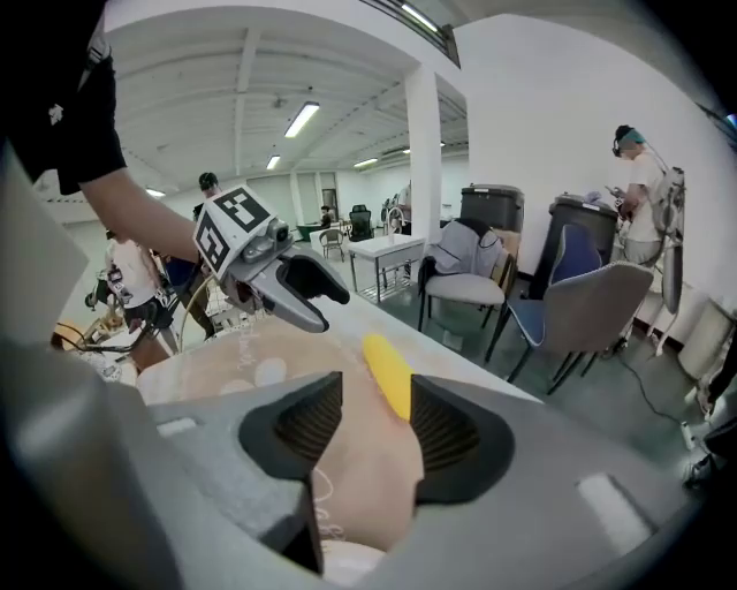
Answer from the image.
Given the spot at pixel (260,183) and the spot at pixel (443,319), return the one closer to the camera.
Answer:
The spot at pixel (443,319).
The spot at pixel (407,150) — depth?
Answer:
377 cm.
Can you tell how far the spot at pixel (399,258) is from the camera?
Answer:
162 cm.
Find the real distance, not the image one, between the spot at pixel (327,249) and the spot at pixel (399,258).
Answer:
251 cm.
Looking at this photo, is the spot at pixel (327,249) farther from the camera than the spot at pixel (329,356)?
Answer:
Yep.
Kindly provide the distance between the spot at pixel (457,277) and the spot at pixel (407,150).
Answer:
452 cm.
